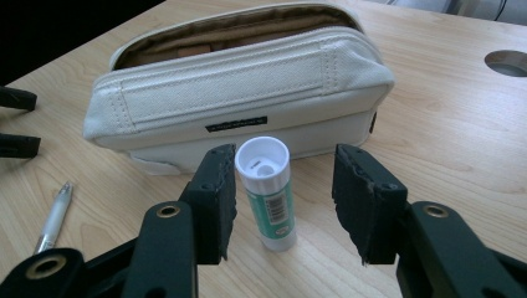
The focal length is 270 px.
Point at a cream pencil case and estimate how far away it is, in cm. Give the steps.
Location: (236, 93)
Opposite edges: (89, 107), (387, 67)
Size in the image = √((387 - 89)² + (107 - 67)²) = 301 px
True size ≈ 17.8 cm
Distance = focal length · true size / size in the image = 270 · 17.8 / 301 = 16.0 cm
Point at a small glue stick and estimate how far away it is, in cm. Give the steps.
Location: (269, 193)
Opposite edges: (247, 195), (291, 192)
Size in the image = √((291 - 247)² + (195 - 192)²) = 44 px
True size ≈ 2.2 cm
Distance = focal length · true size / size in the image = 270 · 2.2 / 44 = 13.5 cm
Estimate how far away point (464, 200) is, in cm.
19.7
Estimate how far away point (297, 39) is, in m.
0.15
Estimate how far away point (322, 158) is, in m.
0.24
